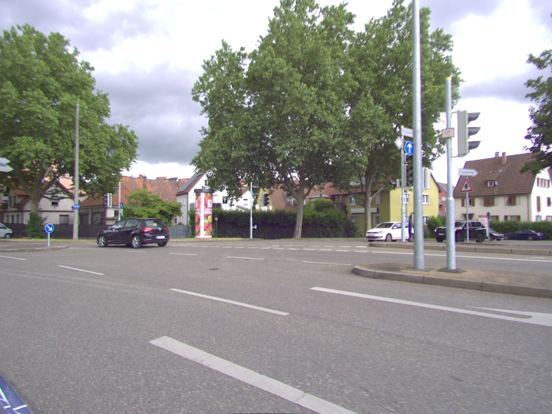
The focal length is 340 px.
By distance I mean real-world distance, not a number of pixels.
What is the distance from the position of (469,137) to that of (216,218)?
3372cm

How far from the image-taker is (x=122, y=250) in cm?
1490

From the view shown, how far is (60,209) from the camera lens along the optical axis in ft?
159

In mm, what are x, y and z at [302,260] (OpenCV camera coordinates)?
(782, 1560, 10303)

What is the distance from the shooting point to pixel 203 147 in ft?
98.3

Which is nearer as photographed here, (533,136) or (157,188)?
(533,136)

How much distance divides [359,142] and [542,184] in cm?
4318

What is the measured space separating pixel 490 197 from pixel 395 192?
20261 mm

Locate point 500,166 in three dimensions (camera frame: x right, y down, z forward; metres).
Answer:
(36.01, -6.35, 56.60)

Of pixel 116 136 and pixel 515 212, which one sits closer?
pixel 116 136

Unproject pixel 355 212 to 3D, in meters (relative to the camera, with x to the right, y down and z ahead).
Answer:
(11.22, 0.76, 49.40)

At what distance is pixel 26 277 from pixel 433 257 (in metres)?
11.0

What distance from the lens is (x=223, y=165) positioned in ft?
92.8

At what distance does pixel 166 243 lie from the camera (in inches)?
625

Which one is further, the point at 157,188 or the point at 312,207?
the point at 157,188

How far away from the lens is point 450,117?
735 cm

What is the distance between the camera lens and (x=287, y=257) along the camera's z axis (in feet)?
36.6

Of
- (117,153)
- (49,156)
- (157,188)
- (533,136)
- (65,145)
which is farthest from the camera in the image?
(157,188)

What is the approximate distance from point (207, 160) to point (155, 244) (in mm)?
10781

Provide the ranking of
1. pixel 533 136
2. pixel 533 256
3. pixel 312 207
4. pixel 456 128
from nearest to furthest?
pixel 456 128 → pixel 533 256 → pixel 533 136 → pixel 312 207

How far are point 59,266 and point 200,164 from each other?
1949cm

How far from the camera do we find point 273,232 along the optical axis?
40.4 metres

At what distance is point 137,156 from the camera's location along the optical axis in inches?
1573
